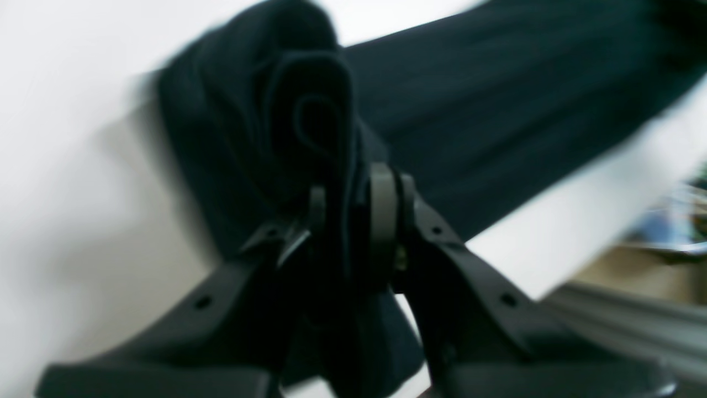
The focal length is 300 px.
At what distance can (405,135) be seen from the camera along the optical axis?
194 millimetres

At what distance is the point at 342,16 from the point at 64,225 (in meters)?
0.229

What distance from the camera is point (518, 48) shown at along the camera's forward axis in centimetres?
22.2

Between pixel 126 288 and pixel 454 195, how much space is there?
0.219m

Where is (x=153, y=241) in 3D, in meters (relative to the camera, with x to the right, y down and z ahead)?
(-0.132, 0.025, 0.191)

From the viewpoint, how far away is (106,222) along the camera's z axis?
188mm

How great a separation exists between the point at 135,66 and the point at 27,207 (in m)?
0.111

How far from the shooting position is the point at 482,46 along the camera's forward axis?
21.6cm

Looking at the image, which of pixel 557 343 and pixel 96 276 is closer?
pixel 557 343

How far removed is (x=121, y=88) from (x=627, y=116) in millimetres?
389

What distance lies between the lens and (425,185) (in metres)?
0.196

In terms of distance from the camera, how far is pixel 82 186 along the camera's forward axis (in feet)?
0.617

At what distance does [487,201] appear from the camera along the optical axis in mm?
207

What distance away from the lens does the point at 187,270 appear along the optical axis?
19.3cm

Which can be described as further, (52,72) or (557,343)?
(52,72)

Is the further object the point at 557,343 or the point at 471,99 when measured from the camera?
the point at 471,99

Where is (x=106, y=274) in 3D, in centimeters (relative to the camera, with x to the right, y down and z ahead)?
(-15.9, 4.5, 18.7)

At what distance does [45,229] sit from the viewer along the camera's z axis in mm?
184

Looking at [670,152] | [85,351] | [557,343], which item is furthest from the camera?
[670,152]

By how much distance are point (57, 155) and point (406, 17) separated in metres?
0.253

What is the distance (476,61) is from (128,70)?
0.775ft

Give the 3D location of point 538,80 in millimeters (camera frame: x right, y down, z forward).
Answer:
(133, -90, 221)

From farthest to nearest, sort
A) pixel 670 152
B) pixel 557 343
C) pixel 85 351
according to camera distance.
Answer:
pixel 670 152
pixel 85 351
pixel 557 343
